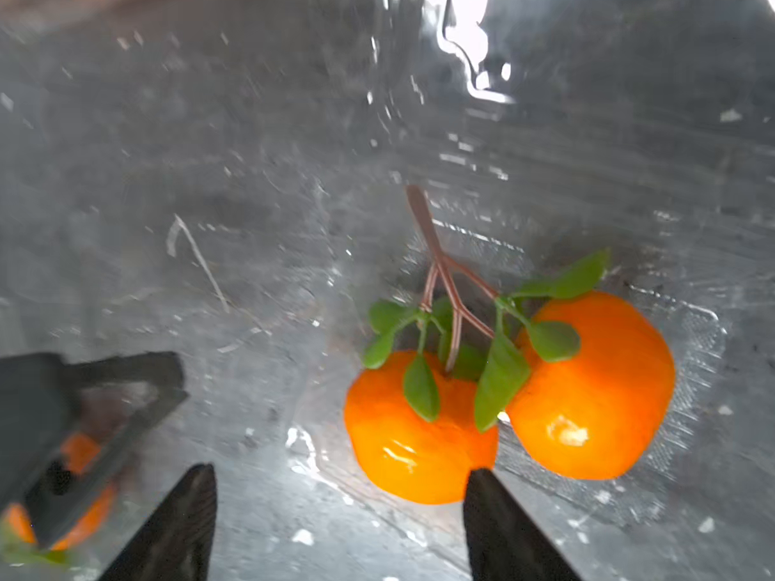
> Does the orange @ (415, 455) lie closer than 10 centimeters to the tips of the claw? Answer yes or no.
Yes
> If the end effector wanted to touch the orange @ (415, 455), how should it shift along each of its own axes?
Right 2.6 centimeters, down 5.1 centimeters, forward 4.9 centimeters
